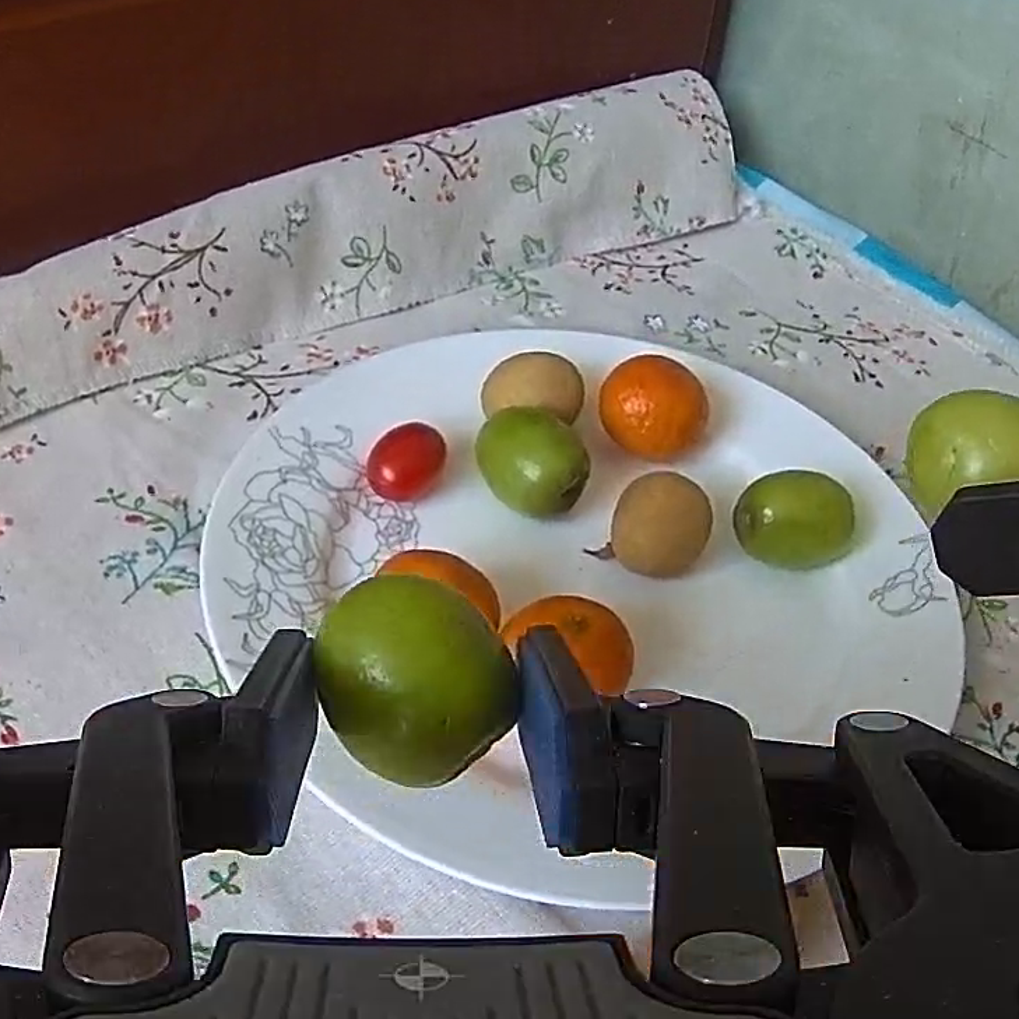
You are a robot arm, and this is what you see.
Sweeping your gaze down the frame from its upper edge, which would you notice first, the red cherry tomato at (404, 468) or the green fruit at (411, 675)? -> the red cherry tomato
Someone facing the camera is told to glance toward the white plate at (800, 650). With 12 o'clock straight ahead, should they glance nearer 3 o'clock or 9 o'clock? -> 9 o'clock
